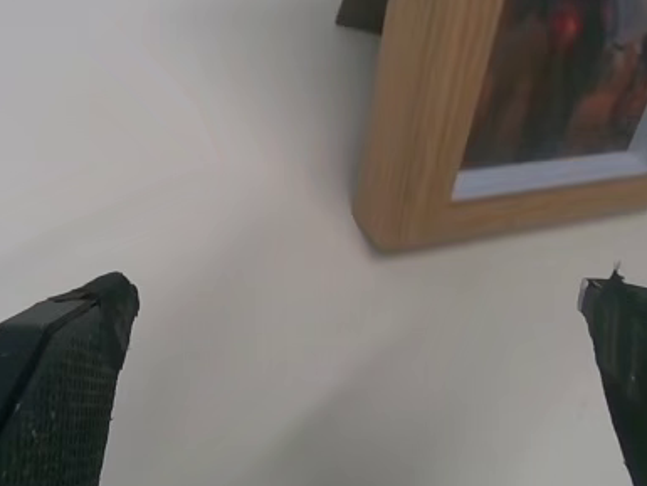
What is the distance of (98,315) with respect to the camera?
8.9cm

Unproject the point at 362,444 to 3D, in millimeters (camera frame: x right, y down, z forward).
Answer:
(9, 46, 152)

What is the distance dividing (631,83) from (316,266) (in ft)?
0.367

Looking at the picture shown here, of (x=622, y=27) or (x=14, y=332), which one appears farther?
(x=622, y=27)

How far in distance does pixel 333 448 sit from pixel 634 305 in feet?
0.273

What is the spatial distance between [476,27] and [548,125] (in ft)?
0.174

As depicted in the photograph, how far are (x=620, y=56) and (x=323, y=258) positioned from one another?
105 millimetres

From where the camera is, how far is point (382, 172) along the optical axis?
18.4 cm

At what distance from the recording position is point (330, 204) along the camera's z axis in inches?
8.21

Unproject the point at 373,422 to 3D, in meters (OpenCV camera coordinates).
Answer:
(0.012, 0.042, 0.156)

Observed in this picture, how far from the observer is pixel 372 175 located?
189mm

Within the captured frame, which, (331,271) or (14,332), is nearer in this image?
(14,332)

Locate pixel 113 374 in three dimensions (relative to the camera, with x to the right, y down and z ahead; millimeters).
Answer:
(-30, 19, 94)

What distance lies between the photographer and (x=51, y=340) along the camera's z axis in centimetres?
7.3

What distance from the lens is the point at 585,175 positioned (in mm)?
207

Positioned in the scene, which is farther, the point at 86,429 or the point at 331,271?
the point at 331,271

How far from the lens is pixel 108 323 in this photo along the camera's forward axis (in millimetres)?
93

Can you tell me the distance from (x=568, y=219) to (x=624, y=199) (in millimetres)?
21

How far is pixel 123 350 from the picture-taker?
0.328ft

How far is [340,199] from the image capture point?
0.211 m
